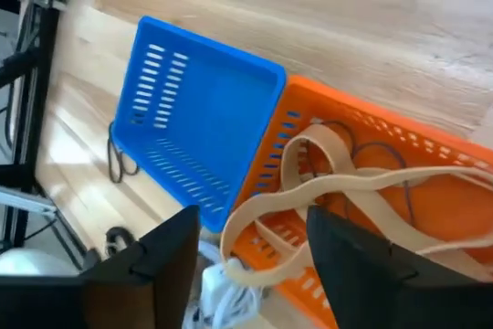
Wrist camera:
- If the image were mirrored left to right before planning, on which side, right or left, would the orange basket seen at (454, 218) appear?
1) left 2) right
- 1
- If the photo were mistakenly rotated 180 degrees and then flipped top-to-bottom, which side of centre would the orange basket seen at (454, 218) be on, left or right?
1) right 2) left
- 2
